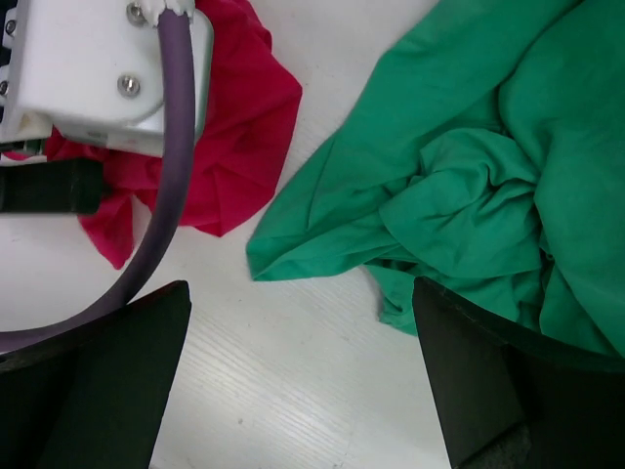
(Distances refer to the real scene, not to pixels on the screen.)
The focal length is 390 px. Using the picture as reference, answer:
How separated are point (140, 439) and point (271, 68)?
0.260m

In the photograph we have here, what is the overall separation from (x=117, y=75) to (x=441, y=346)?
11.9cm

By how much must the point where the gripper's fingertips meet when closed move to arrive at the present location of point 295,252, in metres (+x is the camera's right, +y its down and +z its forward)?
(-0.009, -0.008, 0.147)

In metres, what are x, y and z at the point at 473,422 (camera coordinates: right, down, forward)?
(0.039, 0.045, 0.093)

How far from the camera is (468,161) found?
10.81 inches

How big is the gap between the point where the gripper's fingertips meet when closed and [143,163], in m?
0.159

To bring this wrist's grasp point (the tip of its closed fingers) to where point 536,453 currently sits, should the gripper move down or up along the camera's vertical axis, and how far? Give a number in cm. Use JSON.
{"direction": "down", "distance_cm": 2.0}

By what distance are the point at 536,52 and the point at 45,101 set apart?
12.68 inches

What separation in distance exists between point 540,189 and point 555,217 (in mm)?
22

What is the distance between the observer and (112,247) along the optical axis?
26.3 cm

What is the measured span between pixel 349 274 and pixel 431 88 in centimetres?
16.7

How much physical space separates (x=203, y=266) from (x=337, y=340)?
0.411 ft

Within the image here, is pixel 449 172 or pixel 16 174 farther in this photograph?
pixel 449 172

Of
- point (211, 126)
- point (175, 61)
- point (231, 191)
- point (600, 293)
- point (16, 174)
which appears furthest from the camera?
point (231, 191)

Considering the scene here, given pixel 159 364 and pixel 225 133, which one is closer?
pixel 159 364

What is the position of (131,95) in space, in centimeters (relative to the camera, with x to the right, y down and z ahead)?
(-5.0, -3.9, 10.5)

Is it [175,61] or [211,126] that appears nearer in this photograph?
[175,61]

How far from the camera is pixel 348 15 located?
0.315 metres

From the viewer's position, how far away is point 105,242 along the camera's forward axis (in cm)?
25.9

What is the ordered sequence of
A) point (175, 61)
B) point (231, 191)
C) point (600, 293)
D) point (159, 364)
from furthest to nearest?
point (231, 191) > point (600, 293) > point (159, 364) > point (175, 61)

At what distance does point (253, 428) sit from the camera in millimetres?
316

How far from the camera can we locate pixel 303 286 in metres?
0.317

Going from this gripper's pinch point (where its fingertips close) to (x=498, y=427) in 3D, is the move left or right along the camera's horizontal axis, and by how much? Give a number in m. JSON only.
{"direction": "right", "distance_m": 0.044}

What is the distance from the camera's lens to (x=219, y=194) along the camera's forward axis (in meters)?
0.293

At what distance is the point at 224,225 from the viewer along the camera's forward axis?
29.9cm

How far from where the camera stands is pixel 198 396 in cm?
31.2

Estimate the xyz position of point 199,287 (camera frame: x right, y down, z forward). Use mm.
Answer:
(-92, 40, 310)
